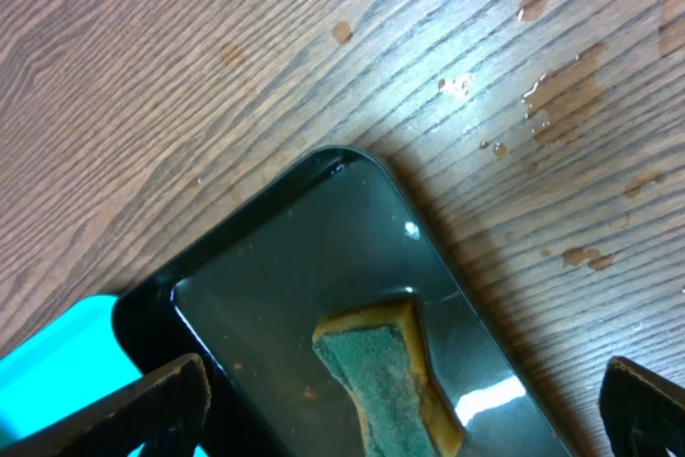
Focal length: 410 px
Work out how far the gripper fingertips are from the glossy black tray near (255, 255). Reply in plain English.
Answer: From the fingertips, the distance to the glossy black tray near (255, 255) comes to 167 mm.
In which direction and by how much should the end effector translate sideways to align with the green-and-yellow sponge near (382, 370)? Reply in plain English.
Answer: To line the gripper up with the green-and-yellow sponge near (382, 370), it needs to move 11 mm to the left.
Teleop check — nudging the hand 210 mm forward, would it still be short of the green-and-yellow sponge near (382, 370)? Write 1 for yes and 0 for no.
Answer: 0
